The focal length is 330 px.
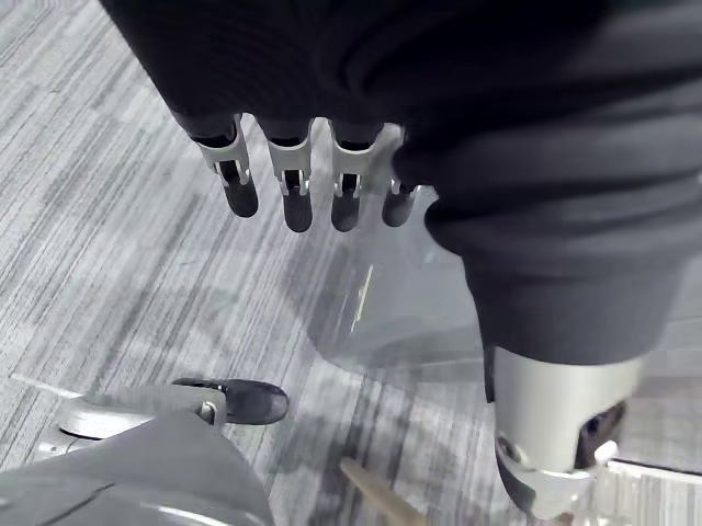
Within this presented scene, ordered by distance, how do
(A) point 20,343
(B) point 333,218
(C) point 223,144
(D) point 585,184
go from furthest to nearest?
(A) point 20,343
(B) point 333,218
(C) point 223,144
(D) point 585,184

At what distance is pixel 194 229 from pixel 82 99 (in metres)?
0.318

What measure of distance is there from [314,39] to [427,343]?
0.318 metres

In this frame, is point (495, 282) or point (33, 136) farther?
point (33, 136)

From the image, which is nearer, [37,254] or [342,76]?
[342,76]

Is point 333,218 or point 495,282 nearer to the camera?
point 495,282

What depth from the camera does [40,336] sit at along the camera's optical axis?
48.7cm

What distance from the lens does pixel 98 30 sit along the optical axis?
638 mm

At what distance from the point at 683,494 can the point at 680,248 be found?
1.121 metres

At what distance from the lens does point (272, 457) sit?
0.522m

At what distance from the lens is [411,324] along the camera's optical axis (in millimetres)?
369

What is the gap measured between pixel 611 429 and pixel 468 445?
2.088 feet

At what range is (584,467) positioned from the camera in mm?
72

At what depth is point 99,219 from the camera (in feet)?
1.806

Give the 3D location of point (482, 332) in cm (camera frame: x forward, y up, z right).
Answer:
(7.4, -1.3, 2.8)

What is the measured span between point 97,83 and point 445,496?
3.195 ft

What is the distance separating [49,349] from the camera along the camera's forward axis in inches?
19.12

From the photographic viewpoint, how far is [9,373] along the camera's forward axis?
464 mm

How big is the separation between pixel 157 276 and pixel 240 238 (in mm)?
146

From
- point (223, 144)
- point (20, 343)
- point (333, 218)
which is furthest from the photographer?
point (20, 343)

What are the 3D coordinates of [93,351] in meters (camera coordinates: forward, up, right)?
(0.498, -0.115, -0.397)

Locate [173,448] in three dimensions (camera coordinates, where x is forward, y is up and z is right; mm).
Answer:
(181, -95, -101)

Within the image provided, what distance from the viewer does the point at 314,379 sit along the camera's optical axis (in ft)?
1.862
